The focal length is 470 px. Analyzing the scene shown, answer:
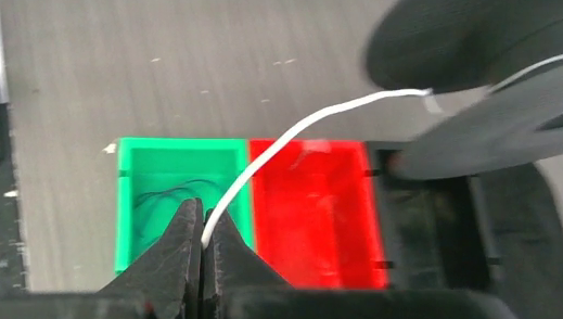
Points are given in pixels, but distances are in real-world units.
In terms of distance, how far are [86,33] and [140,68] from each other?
0.258 feet

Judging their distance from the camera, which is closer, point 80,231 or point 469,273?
point 80,231

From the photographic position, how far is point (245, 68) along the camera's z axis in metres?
0.571

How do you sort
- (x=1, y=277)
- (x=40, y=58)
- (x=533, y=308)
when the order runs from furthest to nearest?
(x=533, y=308) → (x=40, y=58) → (x=1, y=277)

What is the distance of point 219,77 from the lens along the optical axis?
557 millimetres

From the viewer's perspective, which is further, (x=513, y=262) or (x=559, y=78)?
(x=513, y=262)

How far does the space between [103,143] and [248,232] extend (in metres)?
0.194

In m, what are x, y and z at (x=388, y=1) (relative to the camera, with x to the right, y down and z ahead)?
(0.144, -0.217, 0.668)

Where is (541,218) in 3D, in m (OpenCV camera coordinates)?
(0.292, 0.067, 0.579)

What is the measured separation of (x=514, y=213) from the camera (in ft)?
1.892

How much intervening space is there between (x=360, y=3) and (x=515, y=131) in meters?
0.460

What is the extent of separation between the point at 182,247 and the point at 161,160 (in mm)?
361

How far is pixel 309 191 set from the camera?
53.9 cm

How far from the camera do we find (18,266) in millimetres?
425

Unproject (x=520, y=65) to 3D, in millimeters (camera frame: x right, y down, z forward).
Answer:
(103, -41, 222)

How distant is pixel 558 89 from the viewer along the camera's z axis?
198 mm

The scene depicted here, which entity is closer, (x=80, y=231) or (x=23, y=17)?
(x=80, y=231)

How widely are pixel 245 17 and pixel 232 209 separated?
276mm

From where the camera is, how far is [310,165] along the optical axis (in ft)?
1.678

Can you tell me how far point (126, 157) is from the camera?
41.2cm

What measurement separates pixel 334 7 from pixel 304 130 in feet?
0.622

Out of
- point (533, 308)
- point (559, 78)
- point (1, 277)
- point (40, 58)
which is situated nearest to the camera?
point (559, 78)

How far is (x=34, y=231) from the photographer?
44.1 centimetres
